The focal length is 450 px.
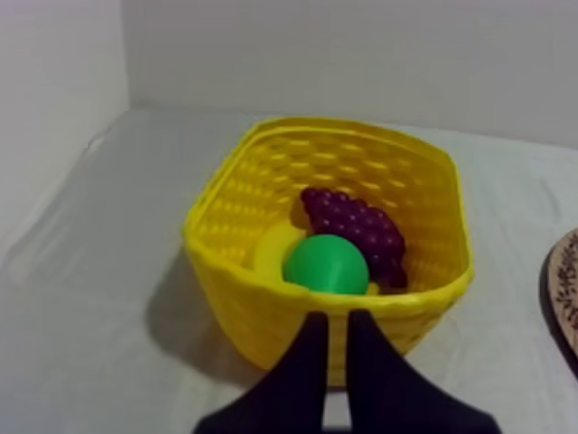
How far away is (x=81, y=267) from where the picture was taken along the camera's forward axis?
43.2cm

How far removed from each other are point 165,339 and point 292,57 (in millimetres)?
490

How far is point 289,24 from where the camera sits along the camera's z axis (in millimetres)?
645

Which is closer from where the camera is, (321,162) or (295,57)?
(321,162)

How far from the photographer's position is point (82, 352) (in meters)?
0.343

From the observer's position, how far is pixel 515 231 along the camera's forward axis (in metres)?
0.482

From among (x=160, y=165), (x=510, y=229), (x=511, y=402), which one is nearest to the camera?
(x=511, y=402)

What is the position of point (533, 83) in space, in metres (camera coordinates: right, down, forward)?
(0.397, -0.222, 0.630)

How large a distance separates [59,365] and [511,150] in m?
0.683

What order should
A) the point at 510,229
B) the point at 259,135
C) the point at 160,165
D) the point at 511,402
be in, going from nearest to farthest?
1. the point at 511,402
2. the point at 259,135
3. the point at 510,229
4. the point at 160,165

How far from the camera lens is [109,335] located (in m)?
0.359

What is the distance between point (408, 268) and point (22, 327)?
0.372 m

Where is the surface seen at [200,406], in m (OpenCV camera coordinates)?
(-0.067, 0.138, 0.303)

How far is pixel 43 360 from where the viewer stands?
0.333 metres

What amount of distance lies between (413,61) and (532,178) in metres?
0.255

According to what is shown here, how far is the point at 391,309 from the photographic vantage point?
0.815ft

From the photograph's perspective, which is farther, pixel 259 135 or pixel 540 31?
pixel 540 31

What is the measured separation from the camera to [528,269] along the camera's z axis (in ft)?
1.404

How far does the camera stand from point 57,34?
492mm

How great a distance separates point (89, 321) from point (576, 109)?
2.548 ft

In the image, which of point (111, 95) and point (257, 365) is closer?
point (257, 365)

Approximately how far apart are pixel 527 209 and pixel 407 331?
0.347m

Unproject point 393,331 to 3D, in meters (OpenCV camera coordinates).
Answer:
(0.065, 0.072, 0.268)
